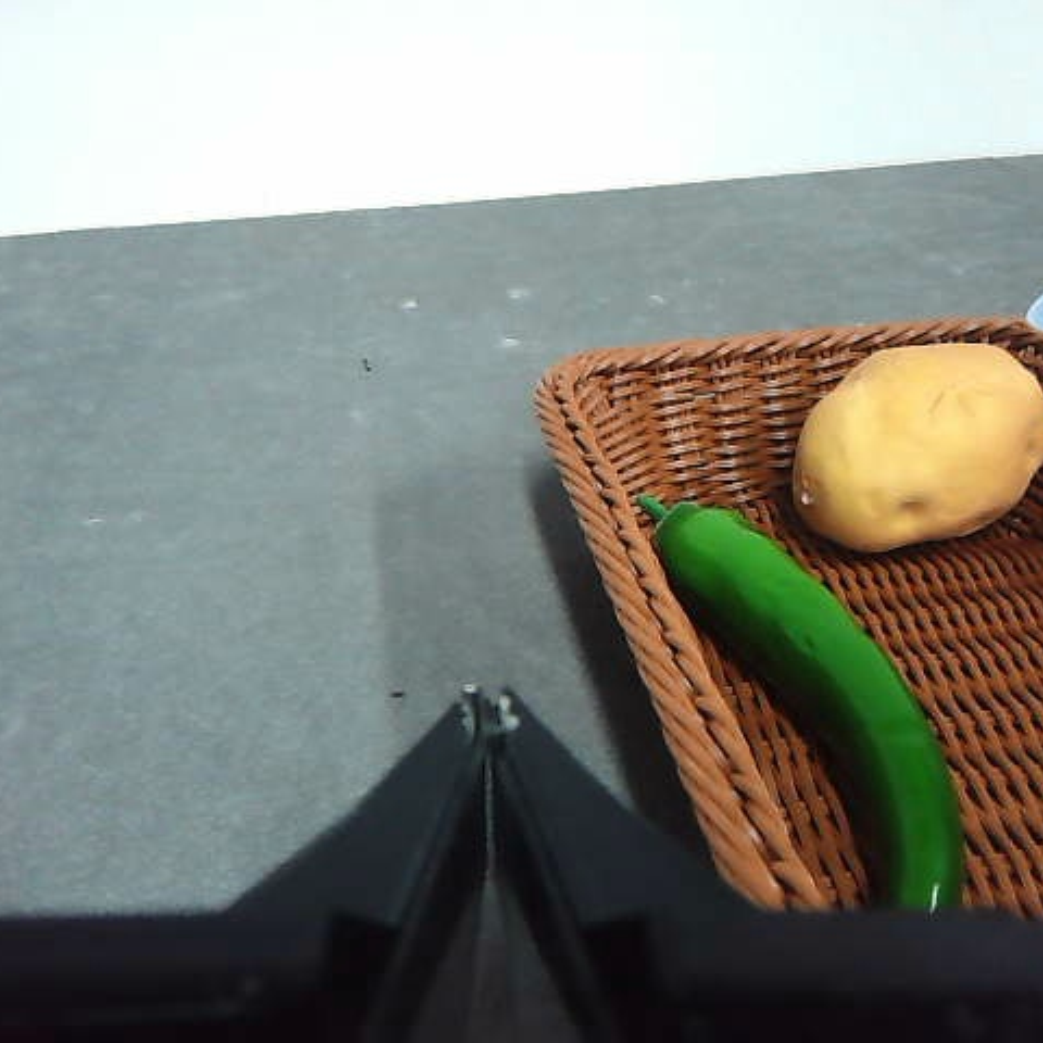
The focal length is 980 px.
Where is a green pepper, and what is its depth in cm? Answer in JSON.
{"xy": [772, 613], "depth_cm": 27.0}
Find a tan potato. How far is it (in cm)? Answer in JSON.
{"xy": [928, 440], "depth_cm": 29.9}
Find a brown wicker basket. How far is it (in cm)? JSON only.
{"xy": [1024, 629], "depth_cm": 30.1}
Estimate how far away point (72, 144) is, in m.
0.693
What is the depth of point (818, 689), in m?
0.254
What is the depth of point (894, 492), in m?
0.302
